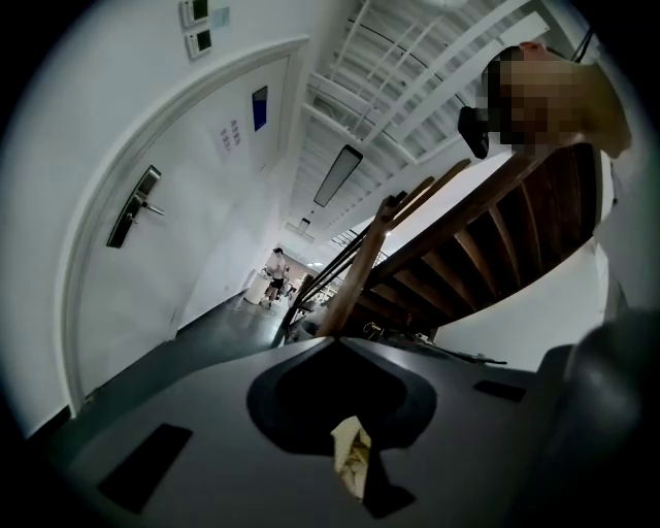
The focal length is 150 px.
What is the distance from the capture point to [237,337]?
1687 mm

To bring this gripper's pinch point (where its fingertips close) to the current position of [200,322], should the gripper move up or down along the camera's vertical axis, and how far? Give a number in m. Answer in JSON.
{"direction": "down", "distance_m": 0.676}

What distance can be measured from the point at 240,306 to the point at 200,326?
1.408m

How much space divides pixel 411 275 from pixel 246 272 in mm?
2992

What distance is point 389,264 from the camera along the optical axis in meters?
1.235

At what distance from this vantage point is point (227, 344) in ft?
4.647

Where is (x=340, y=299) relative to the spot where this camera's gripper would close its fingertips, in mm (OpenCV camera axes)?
(58, 286, 1232)

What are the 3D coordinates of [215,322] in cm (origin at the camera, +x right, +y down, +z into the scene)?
(-154.8, 80.0, 166.0)

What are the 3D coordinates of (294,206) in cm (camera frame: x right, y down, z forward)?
(-89.6, -126.0, 339.8)

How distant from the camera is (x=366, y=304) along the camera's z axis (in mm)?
1588

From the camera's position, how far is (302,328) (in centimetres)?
162.3

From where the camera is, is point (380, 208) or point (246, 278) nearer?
point (380, 208)

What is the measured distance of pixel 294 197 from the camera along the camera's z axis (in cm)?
301.6

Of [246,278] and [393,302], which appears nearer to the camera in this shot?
[393,302]

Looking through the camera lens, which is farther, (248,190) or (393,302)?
(393,302)

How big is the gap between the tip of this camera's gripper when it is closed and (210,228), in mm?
1274

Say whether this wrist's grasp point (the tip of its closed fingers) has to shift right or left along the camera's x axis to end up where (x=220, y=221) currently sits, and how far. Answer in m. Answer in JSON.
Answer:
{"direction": "left", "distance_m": 0.890}

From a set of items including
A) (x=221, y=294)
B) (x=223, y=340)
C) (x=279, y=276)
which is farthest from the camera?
(x=279, y=276)

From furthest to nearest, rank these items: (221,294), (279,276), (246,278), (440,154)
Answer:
(279,276) → (246,278) → (221,294) → (440,154)

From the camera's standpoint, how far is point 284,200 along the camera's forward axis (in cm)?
267.8

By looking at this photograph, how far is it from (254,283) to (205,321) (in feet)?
6.433

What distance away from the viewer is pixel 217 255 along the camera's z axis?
4.180 ft

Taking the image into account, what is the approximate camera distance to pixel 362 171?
1.728 m

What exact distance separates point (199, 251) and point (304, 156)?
5.723 feet

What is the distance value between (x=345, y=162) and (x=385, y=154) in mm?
454

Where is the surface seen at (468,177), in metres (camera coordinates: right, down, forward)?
(1.026, -0.635, 0.864)

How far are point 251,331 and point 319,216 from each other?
101.37 inches
